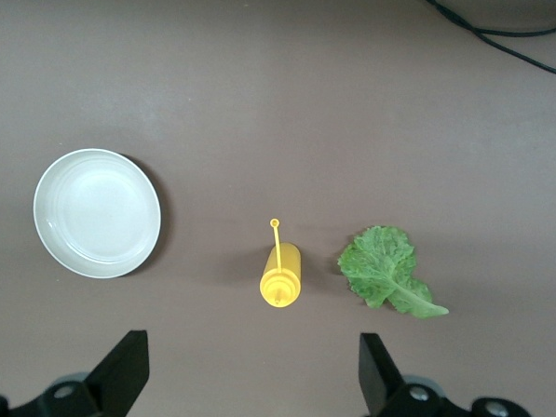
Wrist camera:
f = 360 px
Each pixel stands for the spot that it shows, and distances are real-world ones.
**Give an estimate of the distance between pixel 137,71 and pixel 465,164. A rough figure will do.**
50 cm

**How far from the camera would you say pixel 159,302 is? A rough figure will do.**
58 cm

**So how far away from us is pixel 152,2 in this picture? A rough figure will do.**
52 cm

